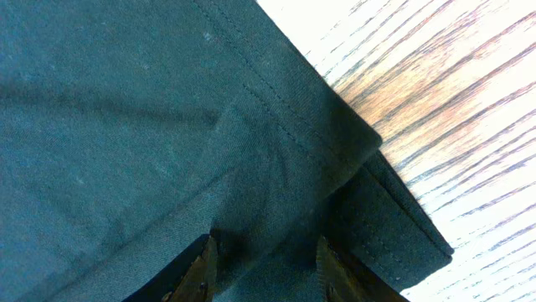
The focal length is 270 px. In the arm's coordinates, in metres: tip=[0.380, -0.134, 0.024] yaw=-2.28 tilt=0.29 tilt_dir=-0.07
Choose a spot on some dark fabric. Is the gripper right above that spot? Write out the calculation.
Dark fabric: at (181, 133)
Spot straight below the gripper: (274, 223)
Error right in the picture: about -0.045 m
Error up in the picture: about 0.035 m
Picture right, in the arm's axes = (cos(yaw), sin(yaw)) = (cos(-2.28), sin(-2.28)) = (-0.651, -0.759)
Picture up, in the arm's axes = (-sin(yaw), cos(yaw)) = (0.759, -0.651)
Move = error right * picture right + error up * picture up = -0.045 * (-0.651, -0.759) + 0.035 * (0.759, -0.651) = (0.056, 0.011) m
New position = tip + move = (0.380, -0.134) + (0.056, 0.011) = (0.436, -0.123) m
Length of the move = sqrt(0.056^2 + 0.011^2) = 0.057 m
Lined up (within 0.02 m)? 0.057 >= 0.02, so no
